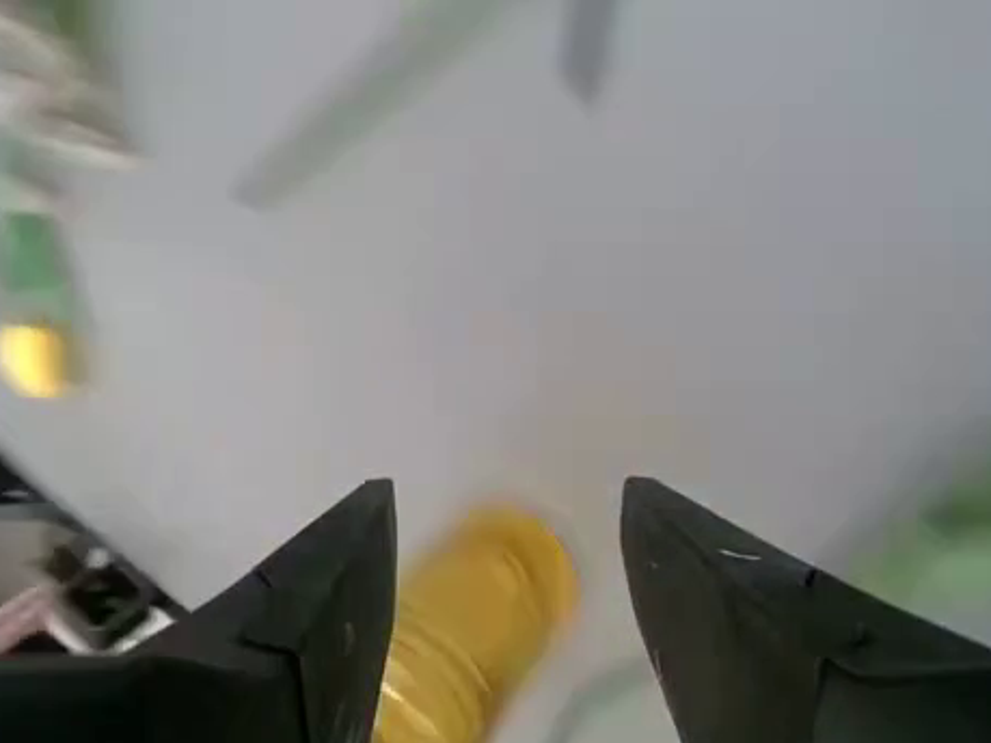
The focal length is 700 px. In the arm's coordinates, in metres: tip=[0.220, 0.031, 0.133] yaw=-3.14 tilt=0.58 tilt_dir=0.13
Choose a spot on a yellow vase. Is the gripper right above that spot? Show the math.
Yellow vase: at (467, 629)
Going straight down, the gripper lands at: (720, 296)
Offset right in the image ~ -0.057 m
Offset up in the image ~ -0.123 m
Image right, in the arm's axes = (cos(yaw), sin(yaw)) = (cos(-3.14), sin(-3.14)) = (-1.000, -0.002)
Image up, in the arm's axes = (-sin(yaw), cos(yaw)) = (0.002, -1.000)
Move = offset right * image right + offset up * image up = -0.057 * (-1.000, -0.002) + (-0.123) * (0.002, -1.000) = (0.057, 0.123) m
Target = tip + move = (0.220, 0.031) + (0.057, 0.123) = (0.277, 0.154) m
Length of the move = sqrt(0.057**2 + 0.123**2) = 0.136 m
Lined up (within 0.02 m)? 0.136 >= 0.02, so no
